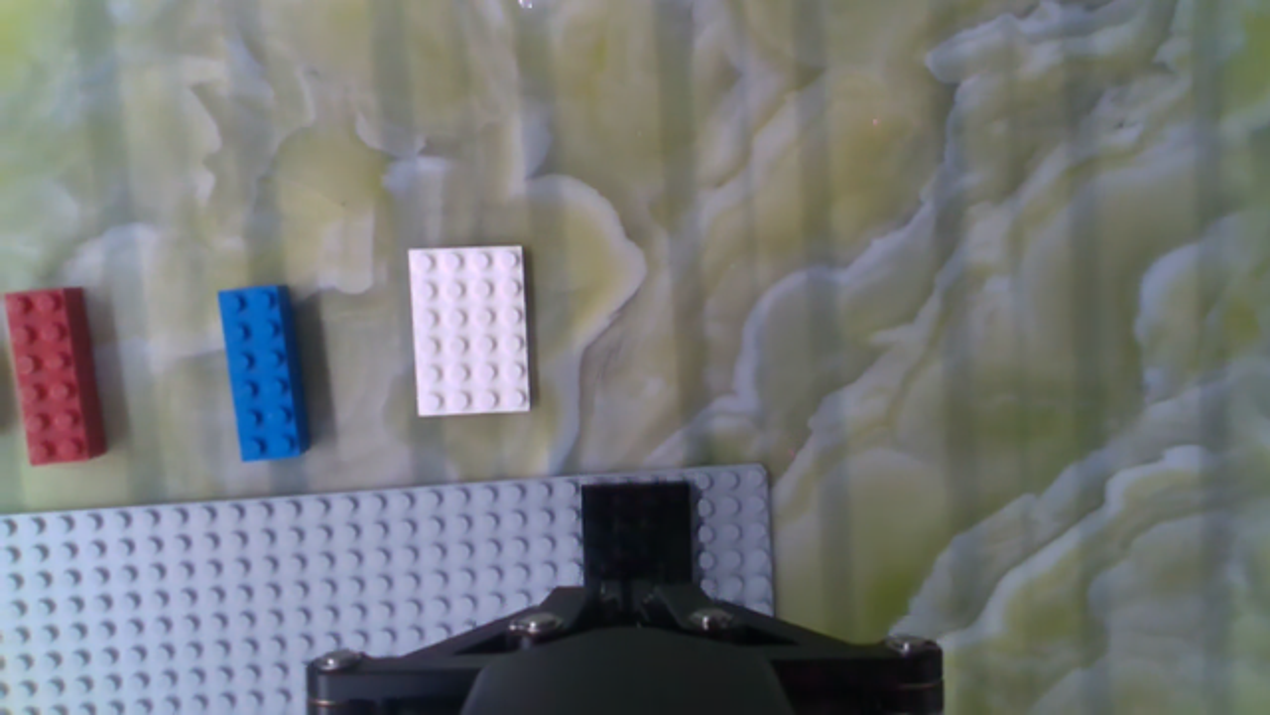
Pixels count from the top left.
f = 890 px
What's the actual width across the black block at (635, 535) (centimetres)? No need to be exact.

3 centimetres

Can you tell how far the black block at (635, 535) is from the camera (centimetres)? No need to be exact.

26 centimetres

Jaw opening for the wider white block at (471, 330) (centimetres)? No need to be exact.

3 centimetres

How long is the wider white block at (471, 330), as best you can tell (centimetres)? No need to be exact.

5 centimetres

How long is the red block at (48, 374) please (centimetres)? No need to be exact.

5 centimetres

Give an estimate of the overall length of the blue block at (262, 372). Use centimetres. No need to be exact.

5 centimetres

